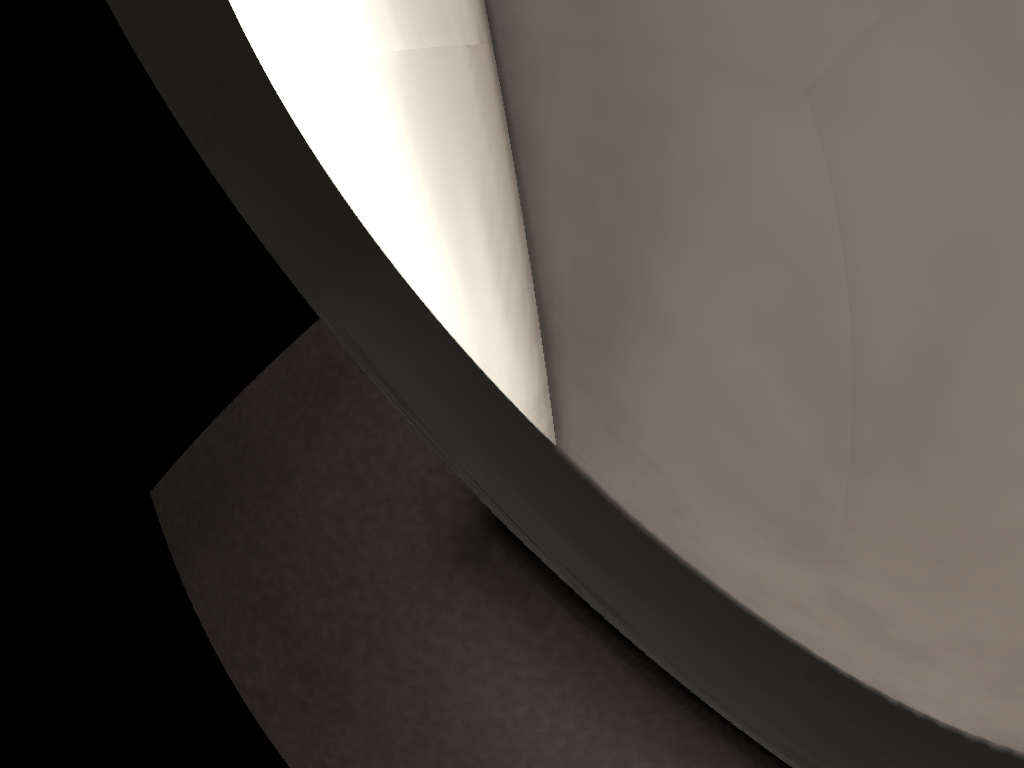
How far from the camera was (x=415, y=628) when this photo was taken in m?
1.294

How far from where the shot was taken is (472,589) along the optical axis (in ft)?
4.395

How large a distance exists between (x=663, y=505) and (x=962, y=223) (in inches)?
19.80

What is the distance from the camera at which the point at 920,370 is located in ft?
0.428

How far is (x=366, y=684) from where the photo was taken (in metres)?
1.207

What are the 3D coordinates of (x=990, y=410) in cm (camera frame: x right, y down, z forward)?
(20.5, 1.1, 10.3)

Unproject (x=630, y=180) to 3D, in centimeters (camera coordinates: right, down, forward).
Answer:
(6.2, -10.6, 20.2)

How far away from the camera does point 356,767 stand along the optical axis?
1.047 m

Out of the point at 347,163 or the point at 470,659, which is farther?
the point at 470,659

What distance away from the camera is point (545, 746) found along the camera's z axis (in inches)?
41.36

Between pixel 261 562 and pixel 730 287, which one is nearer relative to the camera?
pixel 730 287

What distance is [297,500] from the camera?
1.570m

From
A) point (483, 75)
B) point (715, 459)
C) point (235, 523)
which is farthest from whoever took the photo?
point (235, 523)

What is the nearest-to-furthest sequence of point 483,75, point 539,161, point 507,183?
point 483,75 → point 539,161 → point 507,183

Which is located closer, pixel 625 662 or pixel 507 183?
pixel 507 183

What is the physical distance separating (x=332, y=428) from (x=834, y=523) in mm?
1760

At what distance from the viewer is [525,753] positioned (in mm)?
1045

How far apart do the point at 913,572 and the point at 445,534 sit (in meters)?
1.406

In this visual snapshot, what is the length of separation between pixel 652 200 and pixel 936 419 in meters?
0.182

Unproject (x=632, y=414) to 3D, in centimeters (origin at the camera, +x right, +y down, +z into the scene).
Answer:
(11.8, 3.0, 41.3)

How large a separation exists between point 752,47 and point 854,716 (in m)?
0.175

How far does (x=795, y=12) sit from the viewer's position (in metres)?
0.080

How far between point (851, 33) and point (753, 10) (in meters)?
0.035
